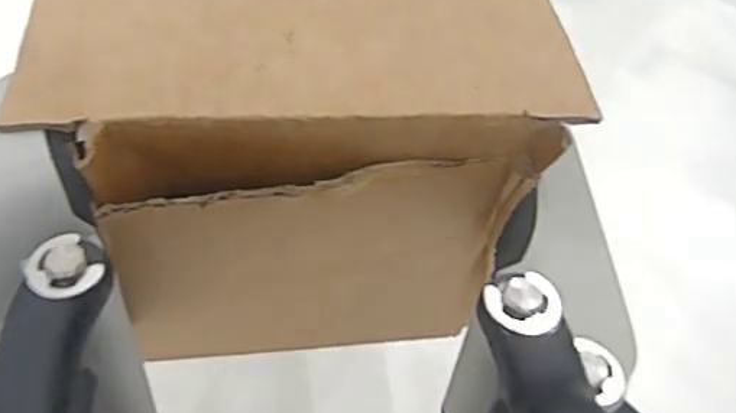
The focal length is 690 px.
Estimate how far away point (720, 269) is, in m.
0.28
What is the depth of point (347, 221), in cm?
11.0
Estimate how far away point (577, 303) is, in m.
0.09
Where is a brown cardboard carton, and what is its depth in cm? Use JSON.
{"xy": [314, 71], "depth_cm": 9.8}
